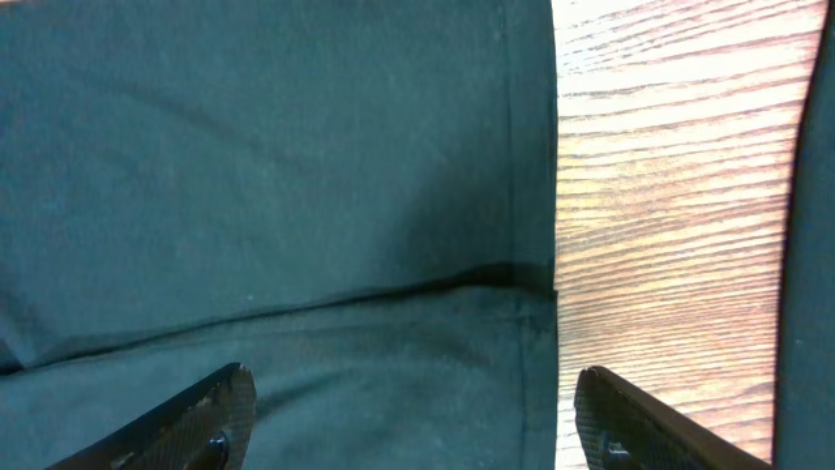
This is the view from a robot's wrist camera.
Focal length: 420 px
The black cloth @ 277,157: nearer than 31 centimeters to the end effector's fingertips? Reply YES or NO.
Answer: YES
